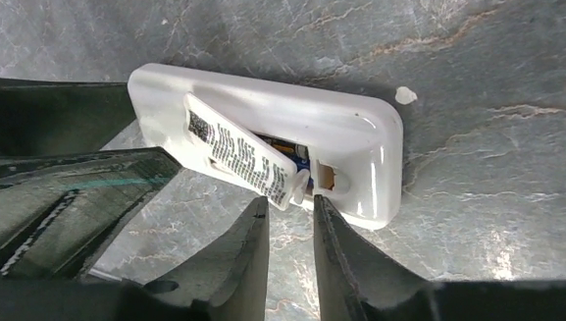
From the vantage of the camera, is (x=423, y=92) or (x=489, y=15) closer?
(x=489, y=15)

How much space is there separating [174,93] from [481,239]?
0.13m

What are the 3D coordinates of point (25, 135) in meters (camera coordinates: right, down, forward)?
(-0.119, -0.011, 0.199)

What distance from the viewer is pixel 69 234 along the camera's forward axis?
156 mm

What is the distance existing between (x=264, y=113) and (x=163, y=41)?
0.239ft

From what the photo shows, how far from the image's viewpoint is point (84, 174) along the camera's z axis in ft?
0.48

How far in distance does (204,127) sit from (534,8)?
0.12 metres

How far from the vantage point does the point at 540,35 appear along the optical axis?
10.5cm

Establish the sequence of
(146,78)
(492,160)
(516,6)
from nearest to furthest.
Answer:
1. (516,6)
2. (492,160)
3. (146,78)

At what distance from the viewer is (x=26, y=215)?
0.475ft

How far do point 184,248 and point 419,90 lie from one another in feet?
0.70

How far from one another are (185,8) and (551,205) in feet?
0.50

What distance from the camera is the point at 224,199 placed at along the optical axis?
233 mm

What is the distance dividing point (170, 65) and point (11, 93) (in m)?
0.07

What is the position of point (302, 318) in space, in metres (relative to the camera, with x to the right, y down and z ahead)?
(0.012, 0.092, 0.248)

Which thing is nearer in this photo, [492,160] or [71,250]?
[492,160]

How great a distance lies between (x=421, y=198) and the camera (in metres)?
0.15

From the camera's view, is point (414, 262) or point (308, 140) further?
point (414, 262)

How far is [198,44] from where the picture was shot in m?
0.18

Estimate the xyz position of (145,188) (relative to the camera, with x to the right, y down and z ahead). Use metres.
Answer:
(-0.052, 0.011, 0.162)

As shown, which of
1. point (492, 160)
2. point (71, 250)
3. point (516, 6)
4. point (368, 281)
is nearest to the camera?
point (368, 281)

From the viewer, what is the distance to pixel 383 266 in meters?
0.09

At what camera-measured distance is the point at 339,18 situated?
137 mm
